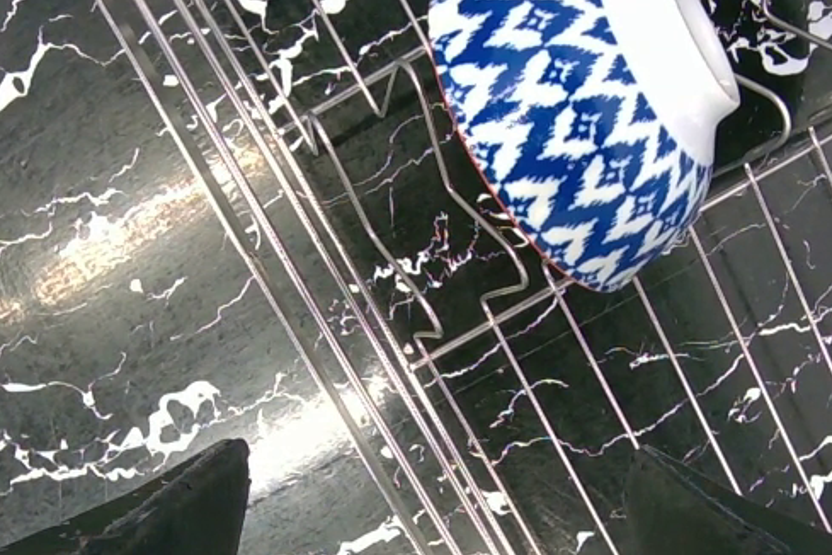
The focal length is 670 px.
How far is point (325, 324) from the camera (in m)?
0.302
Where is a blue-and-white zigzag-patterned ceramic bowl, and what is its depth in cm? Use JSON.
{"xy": [569, 113], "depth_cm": 17.4}
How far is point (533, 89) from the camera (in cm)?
17.4
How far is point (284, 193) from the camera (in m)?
0.294
